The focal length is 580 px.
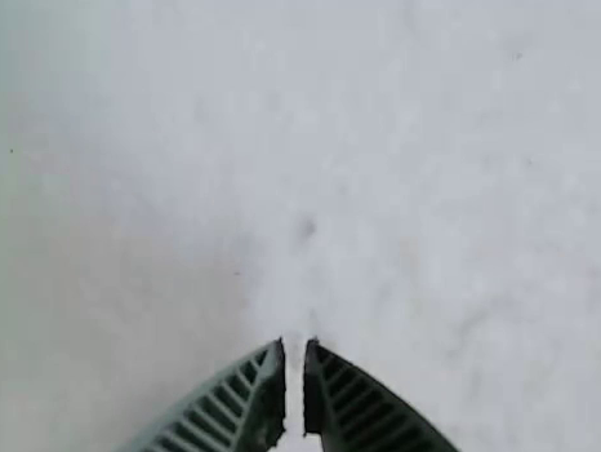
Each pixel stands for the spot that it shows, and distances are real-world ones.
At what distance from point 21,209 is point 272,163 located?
71 millimetres

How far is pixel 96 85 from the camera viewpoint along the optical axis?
0.172 meters

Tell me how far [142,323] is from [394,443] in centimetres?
8.8

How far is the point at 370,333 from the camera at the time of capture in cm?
15.7

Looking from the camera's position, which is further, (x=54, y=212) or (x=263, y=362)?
(x=54, y=212)

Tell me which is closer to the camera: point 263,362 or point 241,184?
point 263,362

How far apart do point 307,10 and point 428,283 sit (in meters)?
0.087

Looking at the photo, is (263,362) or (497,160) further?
(497,160)

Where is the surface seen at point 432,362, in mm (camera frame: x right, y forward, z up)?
(36, 156, -37)

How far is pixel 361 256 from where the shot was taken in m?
0.161

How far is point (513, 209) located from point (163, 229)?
98 millimetres

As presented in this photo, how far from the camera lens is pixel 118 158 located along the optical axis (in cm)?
16.8

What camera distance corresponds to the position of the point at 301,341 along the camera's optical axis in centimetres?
15.7

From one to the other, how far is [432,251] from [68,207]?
10.2 centimetres

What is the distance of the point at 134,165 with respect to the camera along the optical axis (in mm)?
167

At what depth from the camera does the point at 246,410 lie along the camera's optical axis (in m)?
0.104

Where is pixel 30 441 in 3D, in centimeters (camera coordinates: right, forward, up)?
(-7.2, 15.4, -5.7)

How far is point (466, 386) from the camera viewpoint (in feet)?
0.507

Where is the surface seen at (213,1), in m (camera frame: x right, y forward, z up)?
(-0.025, 0.176, 0.065)

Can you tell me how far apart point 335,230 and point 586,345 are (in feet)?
0.246

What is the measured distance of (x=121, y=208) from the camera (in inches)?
6.50
